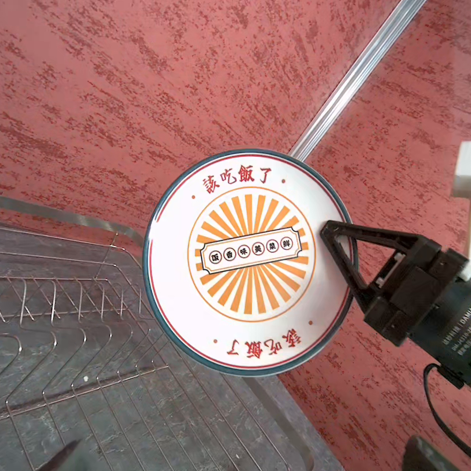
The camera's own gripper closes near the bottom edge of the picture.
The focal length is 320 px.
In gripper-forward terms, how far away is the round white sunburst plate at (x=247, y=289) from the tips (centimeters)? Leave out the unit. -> 17.9
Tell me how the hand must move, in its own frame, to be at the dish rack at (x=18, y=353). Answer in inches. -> left: 9.4, down: 5.3, forward: 8.2
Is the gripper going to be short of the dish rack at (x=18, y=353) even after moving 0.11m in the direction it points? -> Yes
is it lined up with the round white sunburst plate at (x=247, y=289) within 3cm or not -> No
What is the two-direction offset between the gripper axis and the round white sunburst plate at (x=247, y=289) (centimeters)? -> right: 0.5, down: 4.6
